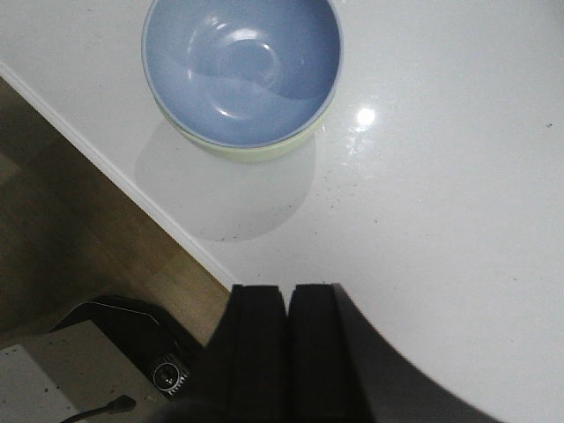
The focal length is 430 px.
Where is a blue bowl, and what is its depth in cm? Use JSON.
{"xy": [241, 72], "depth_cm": 34.9}
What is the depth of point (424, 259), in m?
0.32
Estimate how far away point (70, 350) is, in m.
0.73
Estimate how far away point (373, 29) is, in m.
0.40
